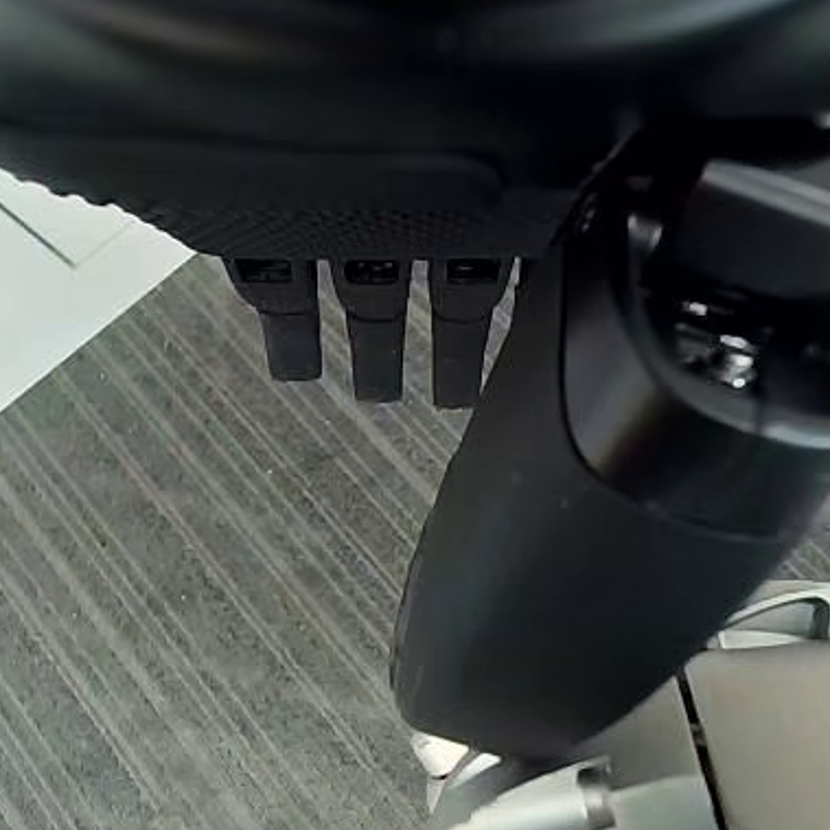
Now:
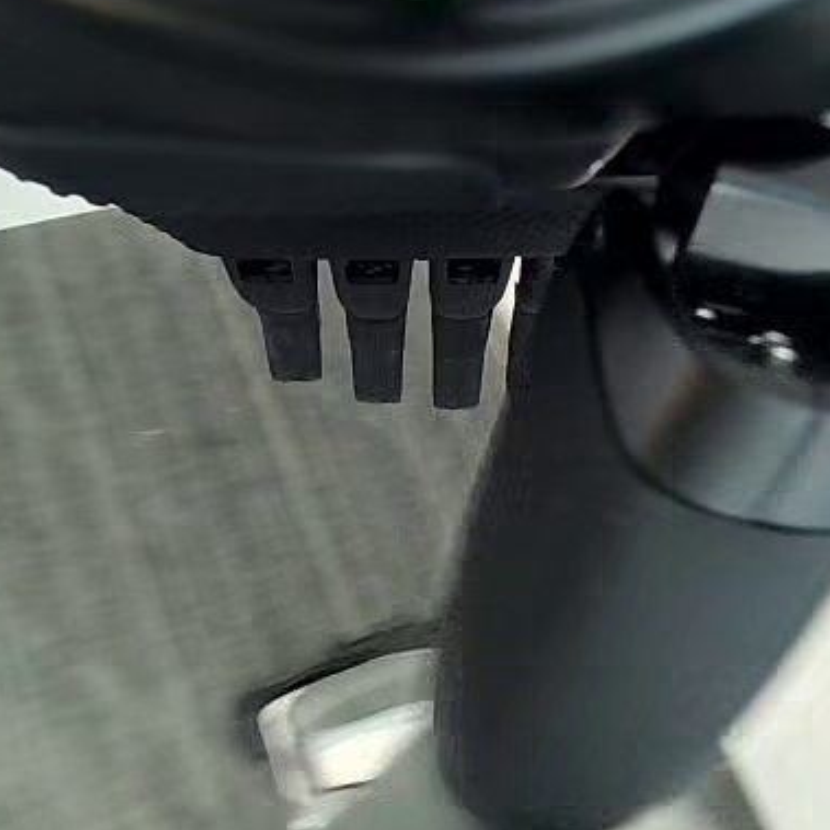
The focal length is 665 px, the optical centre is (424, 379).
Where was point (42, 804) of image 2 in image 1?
[312, 776]
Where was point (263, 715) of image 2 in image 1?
hidden
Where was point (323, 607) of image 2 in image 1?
hidden
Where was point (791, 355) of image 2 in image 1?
on the gripper
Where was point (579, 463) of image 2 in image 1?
on the gripper
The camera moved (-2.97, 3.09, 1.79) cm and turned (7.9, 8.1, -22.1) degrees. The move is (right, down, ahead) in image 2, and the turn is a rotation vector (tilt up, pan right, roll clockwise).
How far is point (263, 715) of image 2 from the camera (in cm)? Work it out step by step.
Same point in image 1: hidden, so can't triangulate
Depth by eye: about 49.5 cm
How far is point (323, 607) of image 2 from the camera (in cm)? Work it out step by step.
Same point in image 1: hidden, so can't triangulate
Depth by eye: about 52.8 cm
